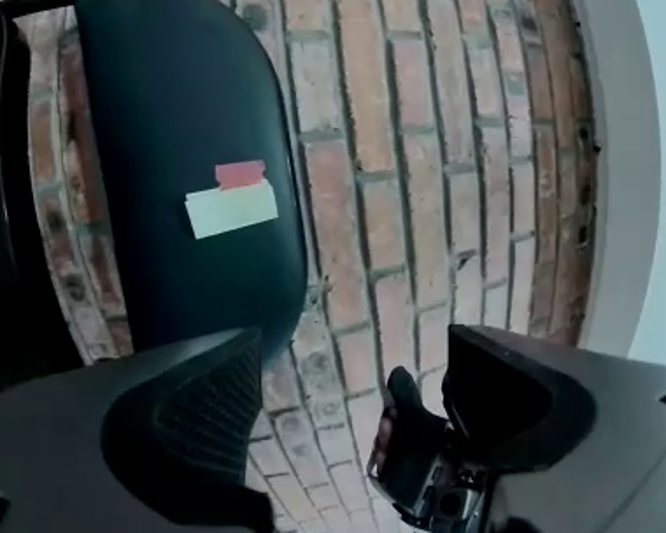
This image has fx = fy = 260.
Query: Camera-to-pixel 540,55 range?
a: 45.0 centimeters
b: 24.2 centimeters
Result: b: 24.2 centimeters
Query: Pixel 544,290 — depth?
a: 75.1 centimeters
b: 10.3 centimeters
c: 20.0 centimeters
d: 38.8 centimeters
Result: d: 38.8 centimeters
Query: Pixel 579,267 — depth?
a: 39.1 centimeters
b: 18.4 centimeters
c: 56.9 centimeters
d: 26.9 centimeters
Result: a: 39.1 centimeters
Query: what is distance between pixel 403,86 and pixel 544,290
a: 65.1 centimeters
b: 40.9 centimeters
Result: b: 40.9 centimeters
Query: Tell me the distance from the viewpoint to pixel 526,67.
a: 24.9 centimeters
b: 14.5 centimeters
Result: a: 24.9 centimeters
